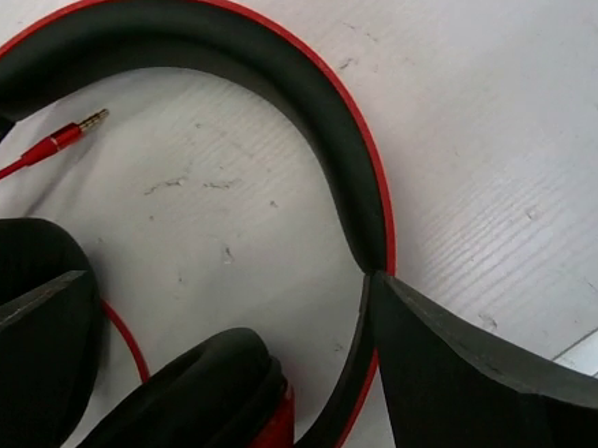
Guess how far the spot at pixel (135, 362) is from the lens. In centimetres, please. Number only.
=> 21.6
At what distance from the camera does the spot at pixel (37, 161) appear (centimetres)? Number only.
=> 21.4
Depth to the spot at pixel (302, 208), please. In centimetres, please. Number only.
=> 20.4
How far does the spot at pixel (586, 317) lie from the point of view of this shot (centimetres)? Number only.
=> 19.7
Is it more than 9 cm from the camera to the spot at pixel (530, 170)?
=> Yes
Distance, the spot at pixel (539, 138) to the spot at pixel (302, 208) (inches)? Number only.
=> 3.4
